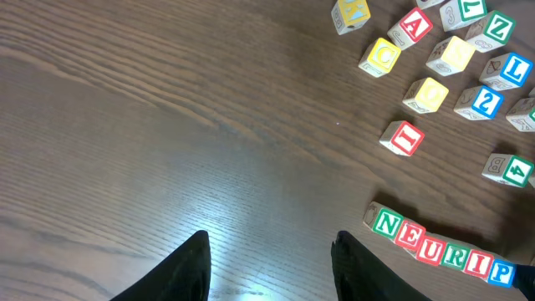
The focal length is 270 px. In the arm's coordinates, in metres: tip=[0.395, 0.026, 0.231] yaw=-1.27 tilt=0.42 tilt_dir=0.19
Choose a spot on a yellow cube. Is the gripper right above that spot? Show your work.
Yellow cube: pixel (426, 95)
Where the gripper would land: (259, 170)
Gap right in the picture ≈ 0.188 m
Gap up in the picture ≈ 0.088 m
Picture right, in the arm's axes = (cos(yaw), sin(yaw)) = (cos(-1.27), sin(-1.27)) = (0.296, -0.955)
Picture up, in the arm's axes = (-sin(yaw), cos(yaw)) = (0.955, 0.296)
Move = gap right × picture right + gap up × picture up = 0.188 × (0.296, -0.955) + 0.088 × (0.955, 0.296) = (0.140, -0.153) m
Target = tip + move = (0.395, 0.026) + (0.140, -0.153) = (0.535, -0.127) m
Distance to move = √(0.140² + (-0.153)²) = 0.207 m
Lined up (within 0.02 m)? 0.207 ≥ 0.02, so no
